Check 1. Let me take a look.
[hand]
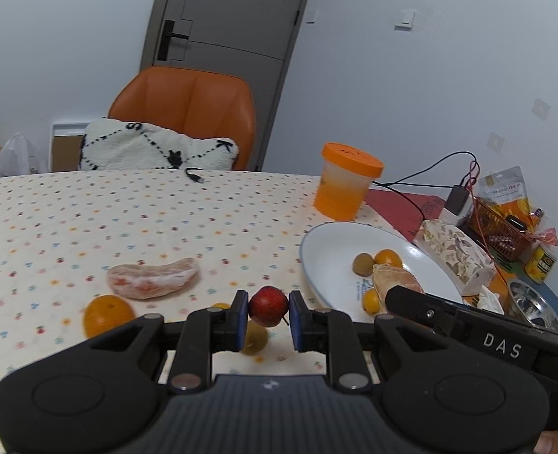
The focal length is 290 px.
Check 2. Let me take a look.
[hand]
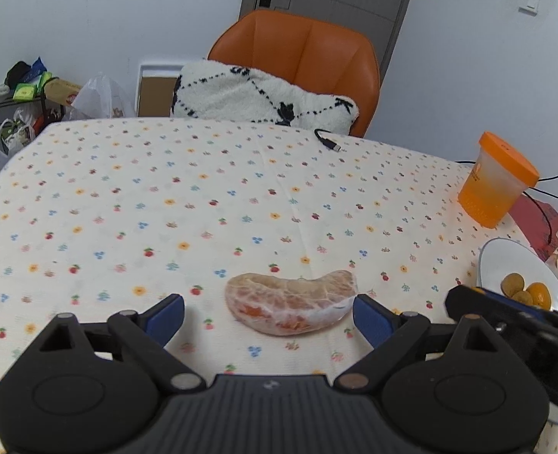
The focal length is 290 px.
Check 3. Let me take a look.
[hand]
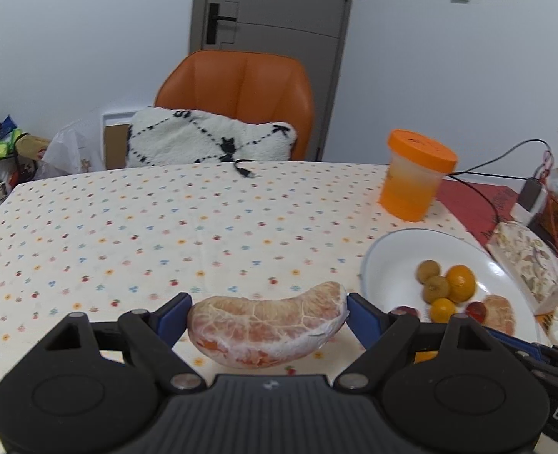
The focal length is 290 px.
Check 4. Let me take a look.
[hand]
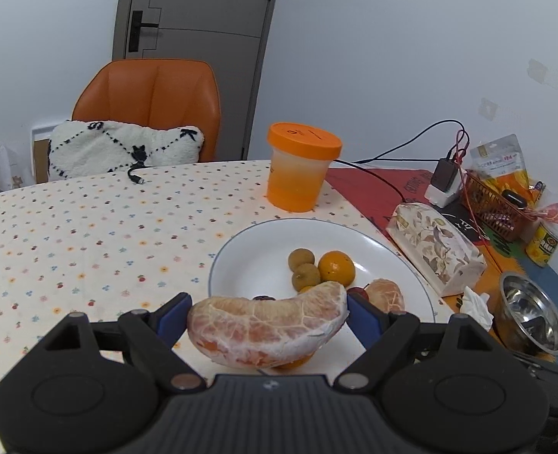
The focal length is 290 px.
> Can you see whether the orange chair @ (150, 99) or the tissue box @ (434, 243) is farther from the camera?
orange chair
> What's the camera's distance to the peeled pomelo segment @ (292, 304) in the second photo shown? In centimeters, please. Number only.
15.6
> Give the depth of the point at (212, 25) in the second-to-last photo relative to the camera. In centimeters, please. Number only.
118.5
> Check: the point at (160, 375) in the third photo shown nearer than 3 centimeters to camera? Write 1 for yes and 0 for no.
0
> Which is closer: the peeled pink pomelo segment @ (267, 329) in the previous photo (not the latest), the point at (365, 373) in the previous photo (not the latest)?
point at (365, 373) in the previous photo (not the latest)
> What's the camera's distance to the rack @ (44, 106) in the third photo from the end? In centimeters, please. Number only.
101.6
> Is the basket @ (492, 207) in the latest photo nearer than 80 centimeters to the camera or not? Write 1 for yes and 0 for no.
1
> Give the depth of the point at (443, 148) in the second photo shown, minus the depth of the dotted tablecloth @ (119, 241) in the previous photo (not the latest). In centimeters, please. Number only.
80.8
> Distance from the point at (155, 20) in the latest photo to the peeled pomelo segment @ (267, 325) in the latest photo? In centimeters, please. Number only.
160.9
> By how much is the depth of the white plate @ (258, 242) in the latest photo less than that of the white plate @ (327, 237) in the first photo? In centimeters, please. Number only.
5.5
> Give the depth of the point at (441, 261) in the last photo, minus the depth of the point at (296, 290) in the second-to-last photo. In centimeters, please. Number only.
5.4
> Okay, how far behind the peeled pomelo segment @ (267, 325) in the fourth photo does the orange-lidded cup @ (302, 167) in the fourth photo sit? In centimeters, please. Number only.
24.2
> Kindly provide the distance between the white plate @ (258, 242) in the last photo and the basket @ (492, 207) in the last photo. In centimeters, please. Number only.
57.0
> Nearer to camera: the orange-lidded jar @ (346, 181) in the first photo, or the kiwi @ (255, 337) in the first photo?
kiwi
